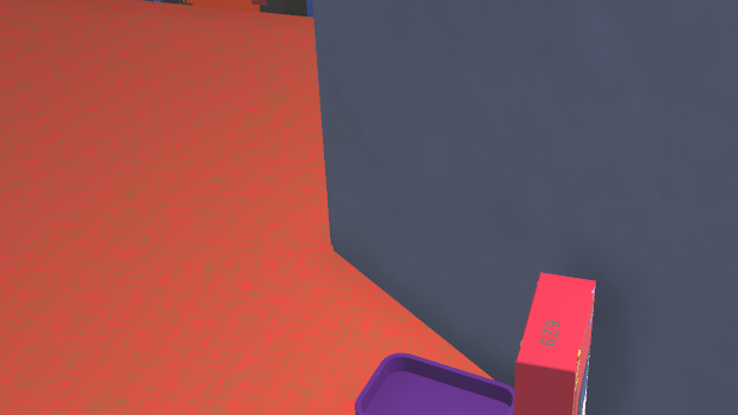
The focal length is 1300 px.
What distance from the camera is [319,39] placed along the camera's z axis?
105.2 centimetres

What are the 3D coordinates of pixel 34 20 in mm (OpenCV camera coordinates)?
(-399, -223, 1552)

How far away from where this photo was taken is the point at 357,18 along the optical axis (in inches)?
39.06

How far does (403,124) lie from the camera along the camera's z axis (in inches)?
39.48

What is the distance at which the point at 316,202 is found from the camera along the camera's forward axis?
4.098 ft

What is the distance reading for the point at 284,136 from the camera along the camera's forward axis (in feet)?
4.393

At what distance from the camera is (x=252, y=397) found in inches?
41.35

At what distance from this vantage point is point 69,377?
1.077 metres

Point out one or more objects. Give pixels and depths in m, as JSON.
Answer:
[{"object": "tray", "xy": [437, 412], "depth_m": 1.026}, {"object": "box", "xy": [552, 376], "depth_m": 0.812}]

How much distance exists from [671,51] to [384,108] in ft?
1.048

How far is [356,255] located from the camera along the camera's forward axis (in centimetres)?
115.9

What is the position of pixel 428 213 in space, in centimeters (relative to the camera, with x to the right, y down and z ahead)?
(4.7, 0.5, 102.9)

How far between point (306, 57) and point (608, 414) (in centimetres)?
65.4

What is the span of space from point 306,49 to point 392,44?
1.695ft
